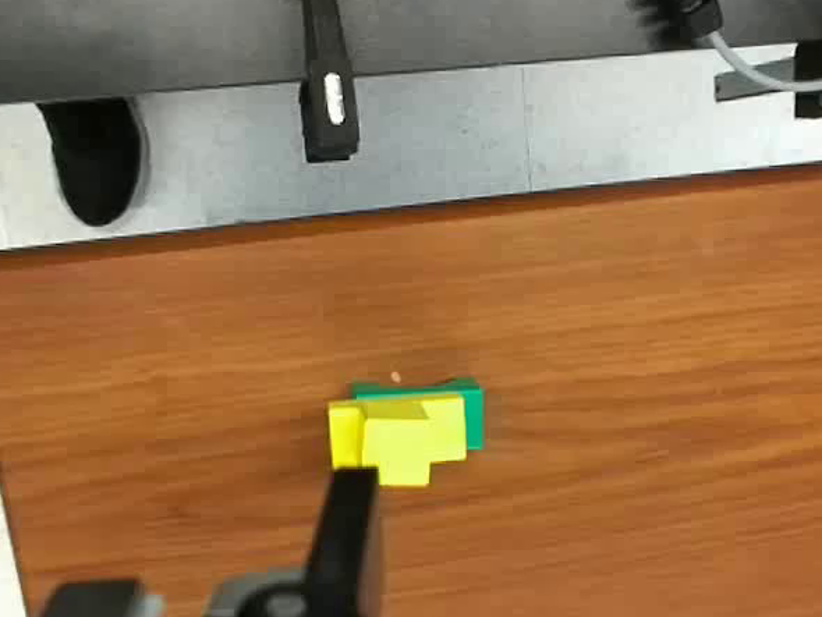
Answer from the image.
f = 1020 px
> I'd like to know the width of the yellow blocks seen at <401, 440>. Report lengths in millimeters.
40
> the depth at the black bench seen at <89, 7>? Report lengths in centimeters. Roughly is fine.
45
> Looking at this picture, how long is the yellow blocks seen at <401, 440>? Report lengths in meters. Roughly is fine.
0.06
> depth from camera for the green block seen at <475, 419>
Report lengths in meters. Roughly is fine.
0.49
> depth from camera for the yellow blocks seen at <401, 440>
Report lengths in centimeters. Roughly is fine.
45
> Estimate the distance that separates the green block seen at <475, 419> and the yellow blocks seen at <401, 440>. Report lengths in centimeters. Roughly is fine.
5
